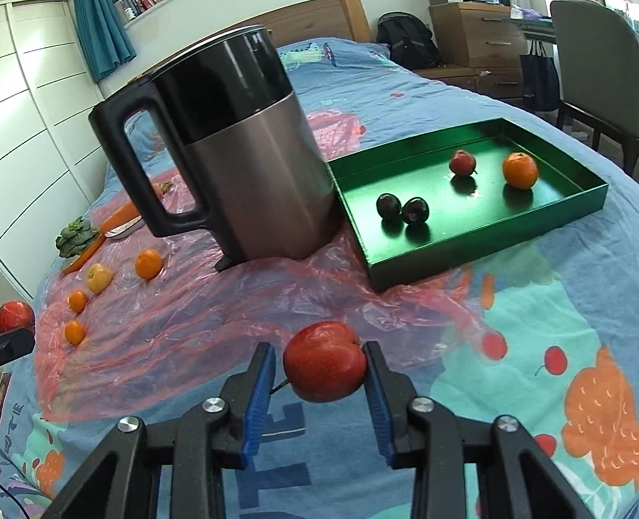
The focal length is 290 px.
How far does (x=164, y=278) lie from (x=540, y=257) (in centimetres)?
43.3

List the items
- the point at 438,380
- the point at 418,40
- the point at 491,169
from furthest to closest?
the point at 418,40, the point at 491,169, the point at 438,380

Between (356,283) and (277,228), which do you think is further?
(277,228)

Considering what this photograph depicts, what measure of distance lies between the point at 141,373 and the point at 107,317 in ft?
0.53

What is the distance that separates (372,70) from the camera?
1.11 m

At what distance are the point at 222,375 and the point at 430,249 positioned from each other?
19.7 centimetres

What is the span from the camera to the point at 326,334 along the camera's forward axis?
0.351 feet

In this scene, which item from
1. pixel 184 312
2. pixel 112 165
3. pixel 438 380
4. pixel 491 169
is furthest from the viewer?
pixel 491 169

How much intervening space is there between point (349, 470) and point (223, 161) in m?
0.25

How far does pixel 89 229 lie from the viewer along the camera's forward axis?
0.58 meters

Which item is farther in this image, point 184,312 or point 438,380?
point 184,312

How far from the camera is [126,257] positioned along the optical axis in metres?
0.44

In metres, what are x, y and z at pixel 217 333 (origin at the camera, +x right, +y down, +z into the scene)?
(-0.093, 0.067, 0.248)

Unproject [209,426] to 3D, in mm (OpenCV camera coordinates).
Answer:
(-30, 45, 66)

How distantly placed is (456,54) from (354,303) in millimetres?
1835

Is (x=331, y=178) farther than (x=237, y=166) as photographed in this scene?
Yes

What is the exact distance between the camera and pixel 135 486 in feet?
0.14

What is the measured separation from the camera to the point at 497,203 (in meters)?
0.27

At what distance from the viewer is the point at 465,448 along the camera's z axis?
6.0 centimetres

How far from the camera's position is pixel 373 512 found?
0.386 ft

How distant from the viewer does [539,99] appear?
1.08 m

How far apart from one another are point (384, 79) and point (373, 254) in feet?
3.04

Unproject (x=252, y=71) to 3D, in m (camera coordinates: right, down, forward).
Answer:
(-0.054, -0.154, 0.199)
